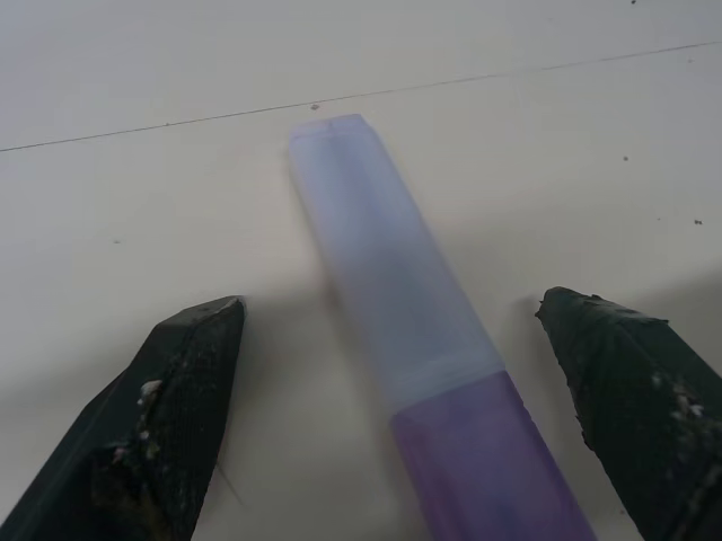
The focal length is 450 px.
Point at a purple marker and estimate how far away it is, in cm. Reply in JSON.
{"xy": [485, 473], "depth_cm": 7.8}
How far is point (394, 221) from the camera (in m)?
0.115
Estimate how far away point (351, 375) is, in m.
0.098
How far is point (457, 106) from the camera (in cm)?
15.2
